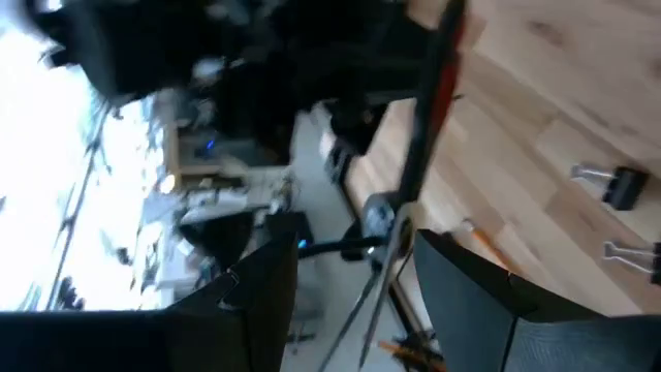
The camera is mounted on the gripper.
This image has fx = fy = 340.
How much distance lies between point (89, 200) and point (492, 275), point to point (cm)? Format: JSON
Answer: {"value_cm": 477.0}
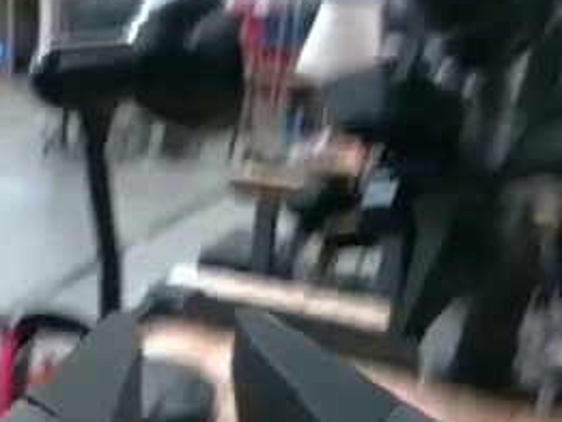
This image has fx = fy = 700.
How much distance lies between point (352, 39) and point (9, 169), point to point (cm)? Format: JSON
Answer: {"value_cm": 392.4}
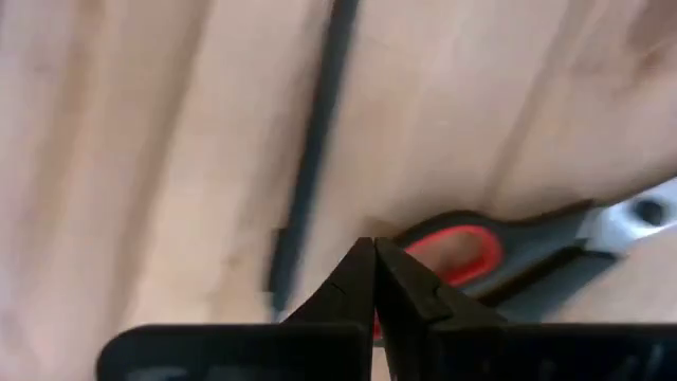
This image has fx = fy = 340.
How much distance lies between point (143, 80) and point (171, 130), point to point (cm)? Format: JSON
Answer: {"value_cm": 2.3}
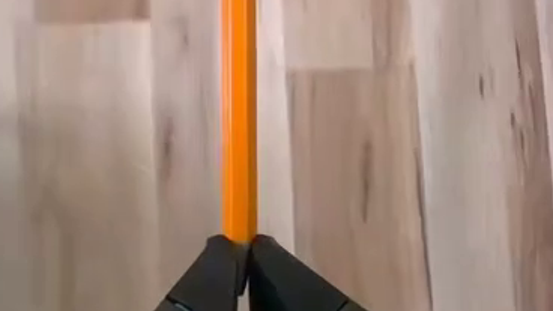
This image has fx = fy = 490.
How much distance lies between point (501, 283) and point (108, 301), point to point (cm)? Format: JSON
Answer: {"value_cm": 12.8}
